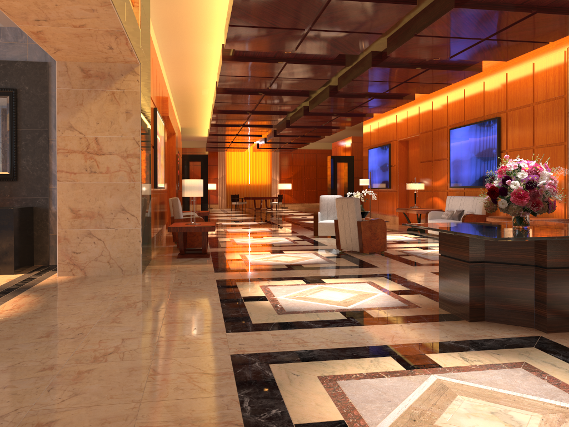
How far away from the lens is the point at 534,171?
4.17m

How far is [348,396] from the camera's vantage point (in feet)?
8.49

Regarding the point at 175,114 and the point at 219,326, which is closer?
the point at 219,326

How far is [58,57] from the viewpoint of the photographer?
239 inches

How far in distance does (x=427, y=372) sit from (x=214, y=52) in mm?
9444

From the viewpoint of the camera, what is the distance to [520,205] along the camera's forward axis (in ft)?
13.6

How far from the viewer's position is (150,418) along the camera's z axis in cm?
234

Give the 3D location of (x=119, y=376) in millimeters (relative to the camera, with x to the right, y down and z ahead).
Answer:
(-966, 1069, 2879)

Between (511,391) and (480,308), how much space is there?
4.78 ft

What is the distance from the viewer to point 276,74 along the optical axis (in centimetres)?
946

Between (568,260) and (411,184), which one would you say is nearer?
(568,260)

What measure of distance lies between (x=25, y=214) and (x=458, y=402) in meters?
6.30

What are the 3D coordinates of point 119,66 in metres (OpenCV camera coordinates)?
(-2.13, -1.64, 6.37)

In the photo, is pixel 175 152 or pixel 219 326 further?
pixel 175 152

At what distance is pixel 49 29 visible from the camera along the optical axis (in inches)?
197

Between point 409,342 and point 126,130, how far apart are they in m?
4.53

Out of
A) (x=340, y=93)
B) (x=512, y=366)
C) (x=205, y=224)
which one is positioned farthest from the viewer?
(x=340, y=93)

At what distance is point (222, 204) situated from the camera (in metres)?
30.6

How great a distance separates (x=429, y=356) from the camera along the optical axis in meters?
3.21

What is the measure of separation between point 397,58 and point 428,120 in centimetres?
515

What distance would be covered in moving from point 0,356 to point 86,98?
3893mm

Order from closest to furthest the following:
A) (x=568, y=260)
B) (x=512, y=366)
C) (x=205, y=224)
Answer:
(x=512, y=366), (x=568, y=260), (x=205, y=224)

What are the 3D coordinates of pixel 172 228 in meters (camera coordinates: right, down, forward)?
(-1.72, 0.53, 7.57)
